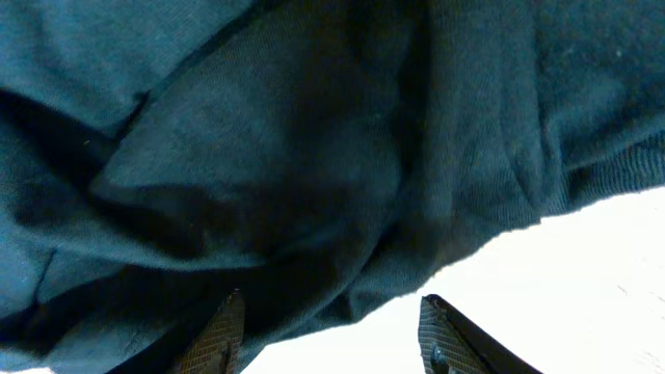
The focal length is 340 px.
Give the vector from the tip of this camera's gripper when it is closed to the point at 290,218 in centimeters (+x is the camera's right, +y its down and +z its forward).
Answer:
(-1.2, -2.4, 0.7)

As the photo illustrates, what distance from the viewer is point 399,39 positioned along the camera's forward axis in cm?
7.6

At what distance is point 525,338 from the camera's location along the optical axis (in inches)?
5.17

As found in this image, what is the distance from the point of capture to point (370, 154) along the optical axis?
0.297 feet

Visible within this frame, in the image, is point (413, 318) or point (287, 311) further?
point (413, 318)

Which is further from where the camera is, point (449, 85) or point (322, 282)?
point (322, 282)

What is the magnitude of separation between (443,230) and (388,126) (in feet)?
0.110

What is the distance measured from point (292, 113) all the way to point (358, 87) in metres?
0.018

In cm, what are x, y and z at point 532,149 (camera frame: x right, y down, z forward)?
(4.9, -1.0, 8.2)

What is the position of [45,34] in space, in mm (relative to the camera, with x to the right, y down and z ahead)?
(-69, -37, 80)

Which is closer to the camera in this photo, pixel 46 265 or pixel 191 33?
pixel 191 33

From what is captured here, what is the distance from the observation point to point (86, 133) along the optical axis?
9.4cm

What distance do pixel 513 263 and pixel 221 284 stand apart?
102 millimetres

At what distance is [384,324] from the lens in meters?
0.143

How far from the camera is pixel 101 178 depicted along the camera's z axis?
0.093 m

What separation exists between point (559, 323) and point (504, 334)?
0.020 meters

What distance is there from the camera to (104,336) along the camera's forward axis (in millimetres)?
115

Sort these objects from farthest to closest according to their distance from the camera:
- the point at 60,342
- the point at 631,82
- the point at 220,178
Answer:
the point at 60,342 → the point at 220,178 → the point at 631,82

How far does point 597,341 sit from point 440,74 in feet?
0.406

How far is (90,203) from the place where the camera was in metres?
0.095

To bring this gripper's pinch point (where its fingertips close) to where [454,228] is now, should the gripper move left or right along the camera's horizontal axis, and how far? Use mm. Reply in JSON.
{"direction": "right", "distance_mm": 36}

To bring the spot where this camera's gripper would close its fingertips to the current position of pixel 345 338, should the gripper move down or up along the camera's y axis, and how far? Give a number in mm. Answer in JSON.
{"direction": "down", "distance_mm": 34}

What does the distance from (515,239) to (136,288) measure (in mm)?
133

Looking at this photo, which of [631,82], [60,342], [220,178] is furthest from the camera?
[60,342]

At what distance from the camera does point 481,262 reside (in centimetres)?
12.1

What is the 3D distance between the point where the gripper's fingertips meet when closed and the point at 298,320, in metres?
0.016

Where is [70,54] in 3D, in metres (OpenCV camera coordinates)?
(-0.065, -0.033, 0.082)
